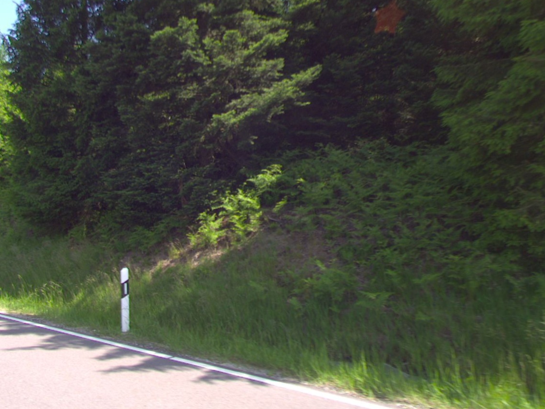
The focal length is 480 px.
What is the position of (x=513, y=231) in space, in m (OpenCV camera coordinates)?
(3.35, 0.39, 7.27)

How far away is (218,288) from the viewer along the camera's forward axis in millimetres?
9310

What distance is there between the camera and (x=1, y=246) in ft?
55.1

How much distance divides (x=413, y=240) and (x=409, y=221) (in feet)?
3.21

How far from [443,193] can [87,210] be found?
10952 mm

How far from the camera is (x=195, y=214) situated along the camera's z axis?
11.6 metres

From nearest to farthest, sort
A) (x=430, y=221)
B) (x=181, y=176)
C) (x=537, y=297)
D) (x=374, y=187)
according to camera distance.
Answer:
(x=537, y=297) < (x=430, y=221) < (x=374, y=187) < (x=181, y=176)

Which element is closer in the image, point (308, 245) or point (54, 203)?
point (308, 245)

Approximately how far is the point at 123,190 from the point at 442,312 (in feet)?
29.8

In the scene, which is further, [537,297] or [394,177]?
[394,177]

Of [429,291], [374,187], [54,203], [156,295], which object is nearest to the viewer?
[429,291]

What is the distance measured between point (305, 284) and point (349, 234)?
1.53m

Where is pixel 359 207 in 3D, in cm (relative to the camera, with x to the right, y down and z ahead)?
(178, 7, 1034)

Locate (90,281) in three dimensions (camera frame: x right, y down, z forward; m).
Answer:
(-4.64, 1.92, 11.72)

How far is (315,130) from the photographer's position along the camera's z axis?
15.7 meters

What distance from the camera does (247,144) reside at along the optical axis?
43.5ft

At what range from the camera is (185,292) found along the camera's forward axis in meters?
9.42

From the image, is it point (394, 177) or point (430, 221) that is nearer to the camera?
point (430, 221)

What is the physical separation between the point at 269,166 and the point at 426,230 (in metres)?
5.66

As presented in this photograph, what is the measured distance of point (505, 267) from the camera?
732 cm

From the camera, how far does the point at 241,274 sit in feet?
30.4

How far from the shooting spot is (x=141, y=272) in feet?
36.9

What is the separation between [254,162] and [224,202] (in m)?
1.49
